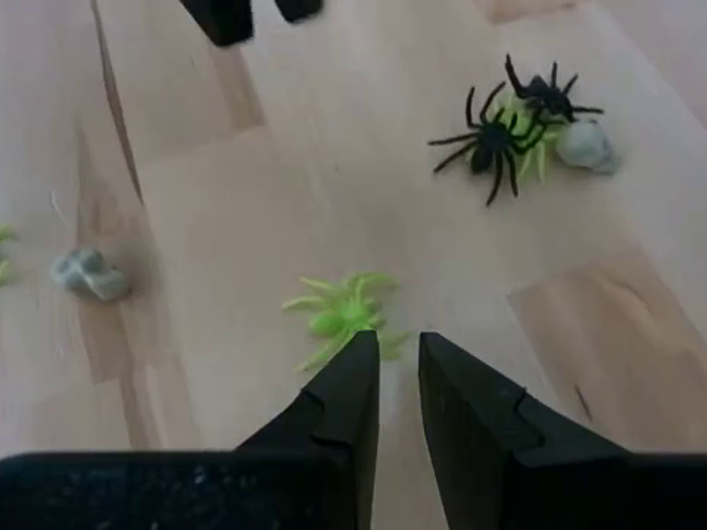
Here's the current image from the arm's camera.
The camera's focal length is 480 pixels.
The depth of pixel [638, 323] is 0.126 meters.
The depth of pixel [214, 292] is 0.131 meters.
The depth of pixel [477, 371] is 0.084 meters.
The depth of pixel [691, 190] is 0.142 meters.
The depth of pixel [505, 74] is 0.161 meters.
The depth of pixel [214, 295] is 0.131 meters.
